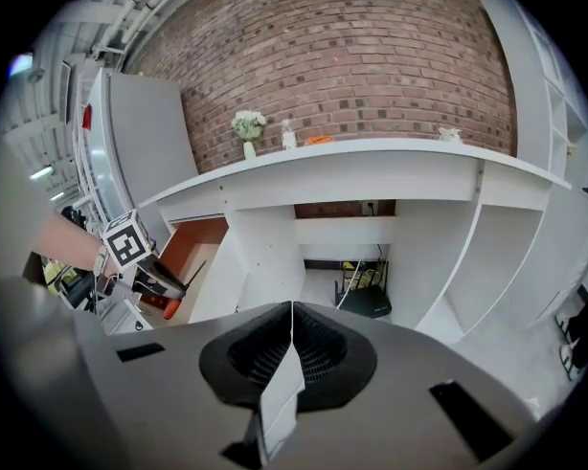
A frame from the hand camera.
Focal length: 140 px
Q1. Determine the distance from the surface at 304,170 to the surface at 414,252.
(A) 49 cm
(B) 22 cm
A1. A

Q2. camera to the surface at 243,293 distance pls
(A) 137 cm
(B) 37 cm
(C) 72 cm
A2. B

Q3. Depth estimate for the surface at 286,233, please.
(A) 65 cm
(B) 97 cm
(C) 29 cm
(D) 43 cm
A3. A

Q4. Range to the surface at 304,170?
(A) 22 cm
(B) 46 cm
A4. A

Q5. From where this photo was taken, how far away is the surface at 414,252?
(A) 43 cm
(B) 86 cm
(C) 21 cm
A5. A

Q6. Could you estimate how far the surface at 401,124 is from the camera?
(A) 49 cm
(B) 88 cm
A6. A

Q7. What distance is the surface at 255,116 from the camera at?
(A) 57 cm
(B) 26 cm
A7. A

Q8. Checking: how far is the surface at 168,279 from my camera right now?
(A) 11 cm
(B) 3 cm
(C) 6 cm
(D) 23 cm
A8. D

